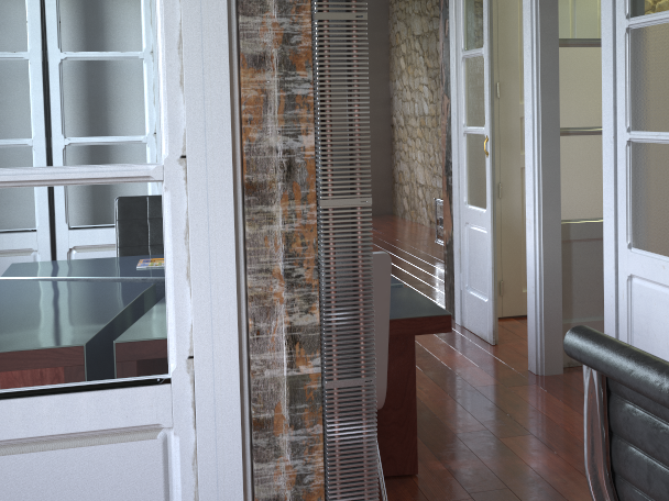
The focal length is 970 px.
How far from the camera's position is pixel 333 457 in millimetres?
2169

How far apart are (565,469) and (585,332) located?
98.8 inches

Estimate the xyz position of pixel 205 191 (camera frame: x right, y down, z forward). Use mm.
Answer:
(-270, -125, 2075)

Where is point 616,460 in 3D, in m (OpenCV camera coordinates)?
(0.33, 0.25, 1.14)

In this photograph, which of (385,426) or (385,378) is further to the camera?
(385,426)

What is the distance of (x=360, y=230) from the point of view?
2.11m

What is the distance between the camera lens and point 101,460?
2.13m

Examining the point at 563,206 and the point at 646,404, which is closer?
the point at 646,404

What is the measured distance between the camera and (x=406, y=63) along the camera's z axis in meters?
11.1

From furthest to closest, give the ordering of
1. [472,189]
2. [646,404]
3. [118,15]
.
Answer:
1. [472,189]
2. [118,15]
3. [646,404]

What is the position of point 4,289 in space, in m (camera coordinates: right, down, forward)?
(-0.66, 0.08, 2.05)

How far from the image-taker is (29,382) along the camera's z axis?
6.84ft

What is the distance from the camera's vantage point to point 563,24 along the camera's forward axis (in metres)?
4.56

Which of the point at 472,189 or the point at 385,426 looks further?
the point at 472,189

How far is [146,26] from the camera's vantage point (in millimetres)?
2030

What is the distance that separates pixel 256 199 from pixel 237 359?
1.14 feet

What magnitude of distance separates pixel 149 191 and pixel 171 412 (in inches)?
18.5

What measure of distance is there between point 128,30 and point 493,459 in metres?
2.24

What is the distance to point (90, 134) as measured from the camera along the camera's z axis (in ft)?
6.69

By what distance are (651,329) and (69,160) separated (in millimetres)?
2368

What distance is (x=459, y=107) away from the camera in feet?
18.3

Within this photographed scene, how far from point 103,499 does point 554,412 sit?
242cm

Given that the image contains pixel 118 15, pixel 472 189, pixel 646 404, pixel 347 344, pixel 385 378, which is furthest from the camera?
pixel 472 189
